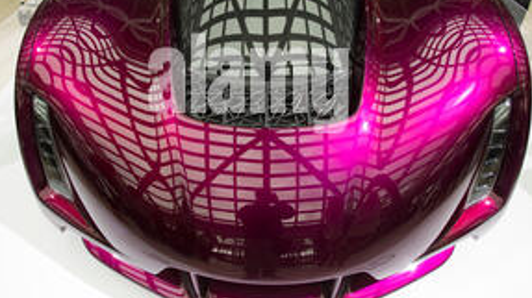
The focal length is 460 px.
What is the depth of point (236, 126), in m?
1.441
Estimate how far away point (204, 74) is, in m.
1.613
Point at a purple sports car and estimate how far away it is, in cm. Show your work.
Pixel: (273, 100)
Edges: (17, 89), (529, 115)
Size in pixels = sqrt((529 - 17)^2 + (115 - 89)^2) = 513 px
Real size ≈ 168.0 cm
Distance from the camera = focal length * real size / size in pixels = 460 * 168.0 / 513 = 150.6 cm
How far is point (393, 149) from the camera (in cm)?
137.2
